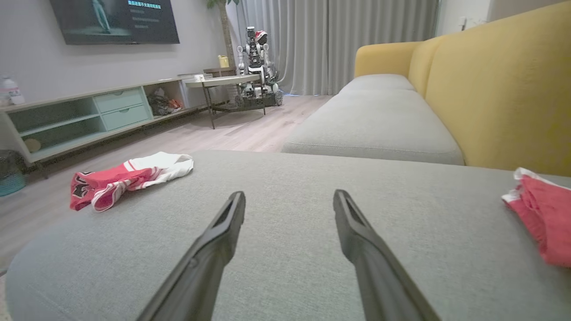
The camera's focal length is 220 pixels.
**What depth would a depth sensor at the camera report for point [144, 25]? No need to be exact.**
roughly 223 centimeters

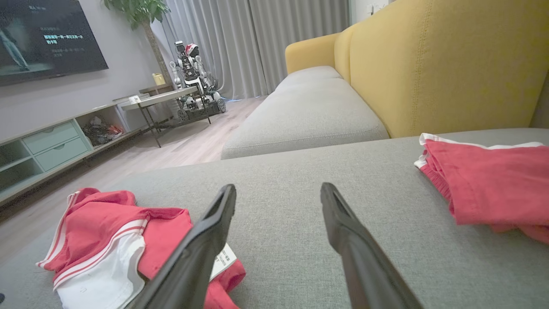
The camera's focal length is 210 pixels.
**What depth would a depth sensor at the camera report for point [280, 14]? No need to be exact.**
roughly 310 centimeters

